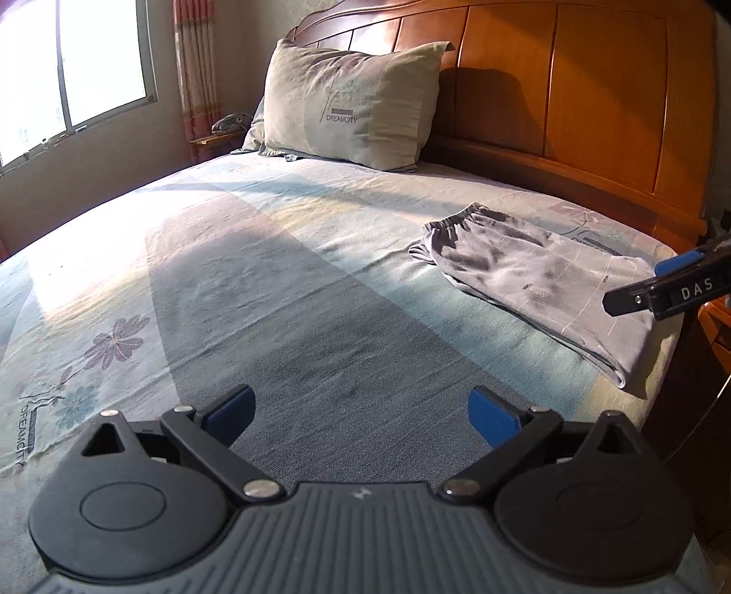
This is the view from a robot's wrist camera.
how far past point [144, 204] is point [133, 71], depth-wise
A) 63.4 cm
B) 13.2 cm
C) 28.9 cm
A
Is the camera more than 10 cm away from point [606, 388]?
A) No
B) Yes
B
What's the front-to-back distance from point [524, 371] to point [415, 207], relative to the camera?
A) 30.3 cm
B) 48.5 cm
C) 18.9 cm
A
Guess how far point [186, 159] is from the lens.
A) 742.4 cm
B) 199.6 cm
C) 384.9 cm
B
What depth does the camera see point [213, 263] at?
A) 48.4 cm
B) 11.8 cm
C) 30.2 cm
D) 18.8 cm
A
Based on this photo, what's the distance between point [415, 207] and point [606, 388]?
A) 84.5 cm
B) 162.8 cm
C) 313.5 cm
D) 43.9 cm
D
